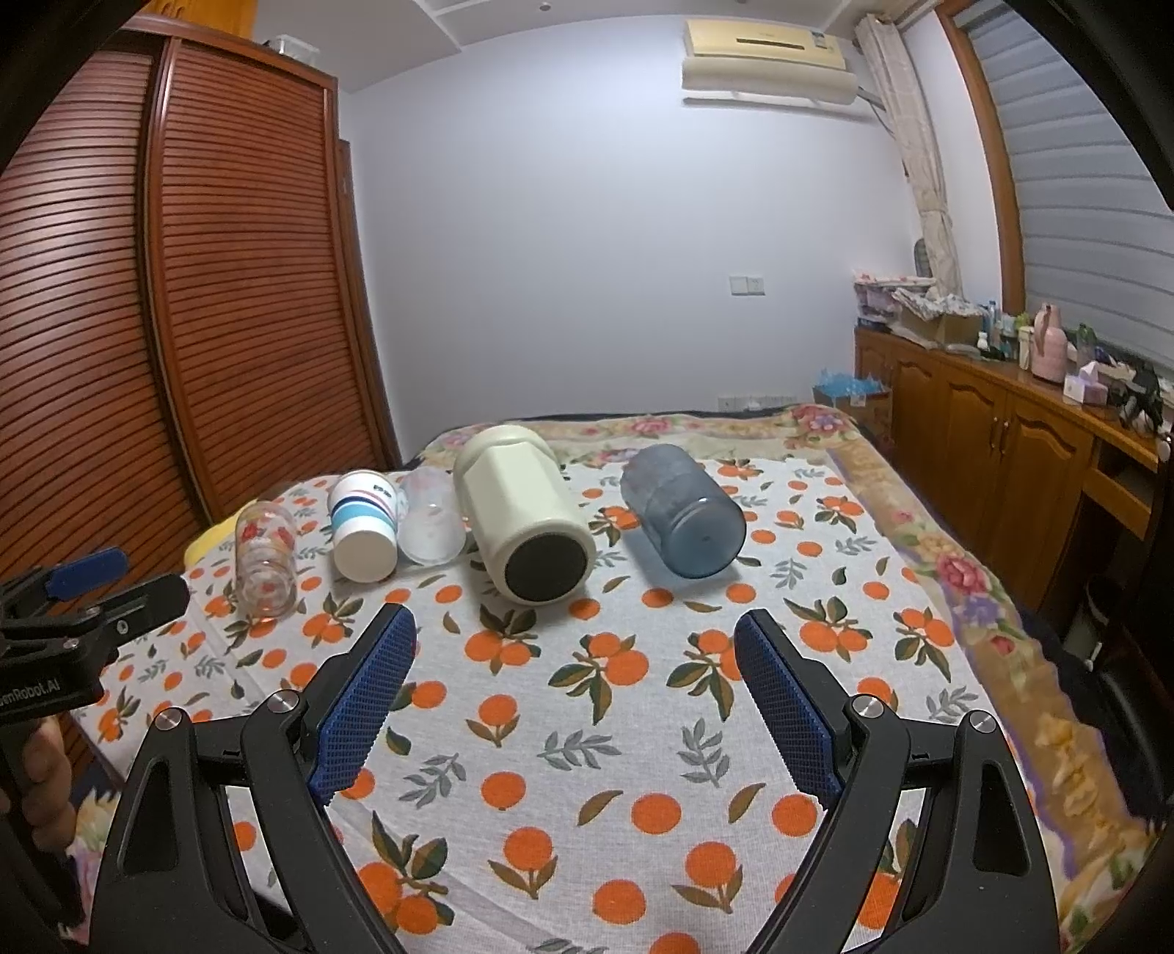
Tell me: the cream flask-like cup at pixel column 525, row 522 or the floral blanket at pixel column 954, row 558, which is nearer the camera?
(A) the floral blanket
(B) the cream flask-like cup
(B)
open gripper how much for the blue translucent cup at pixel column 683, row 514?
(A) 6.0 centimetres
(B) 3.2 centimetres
(A)
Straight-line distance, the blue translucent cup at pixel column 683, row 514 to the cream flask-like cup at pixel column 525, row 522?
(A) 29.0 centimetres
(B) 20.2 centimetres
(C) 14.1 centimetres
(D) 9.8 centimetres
(D)
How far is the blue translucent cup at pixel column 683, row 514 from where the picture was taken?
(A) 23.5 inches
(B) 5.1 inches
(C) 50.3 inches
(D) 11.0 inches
(D)
